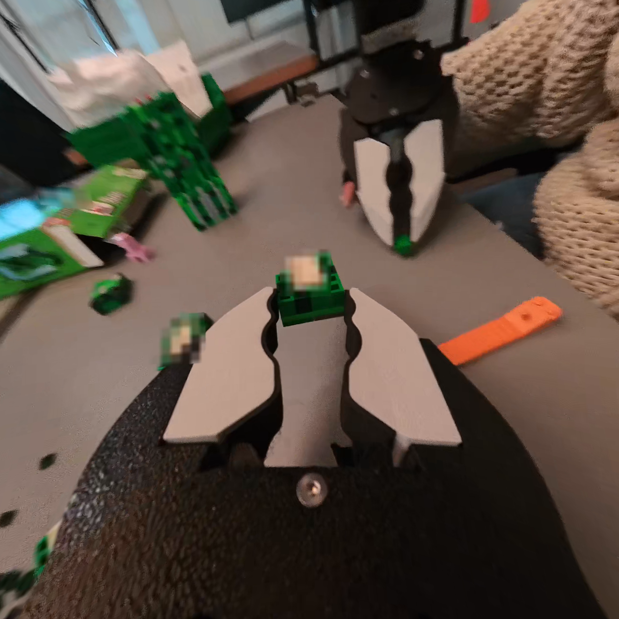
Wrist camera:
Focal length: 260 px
### Which is closer to the camera if you compare the green box at x=40, y=248 and the surface at x=82, y=15?
a) the green box at x=40, y=248
b) the surface at x=82, y=15
a) the green box at x=40, y=248

### How distant is the green box at x=40, y=248 from the grey table at x=274, y=231?
a) 22.6 in
b) 12.8 in
b) 12.8 in

### How much farther into the scene does the surface at x=53, y=311 lie than the surface at x=394, y=49?
a) 5.4 in
b) 8.5 in
a) 5.4 in

### Work out how far the grey table at x=274, y=231 is from the camera's viewpoint.
a) 37.4 in
b) 12.5 in
c) 21.7 in
d) 7.3 in
b) 12.5 in

### Is the surface at x=80, y=8 less than 300 in from the camera?
a) No
b) Yes
b) Yes

### depth of the surface at x=615, y=523
a) 16.7 in
b) 4.0 in
c) 8.2 in
b) 4.0 in

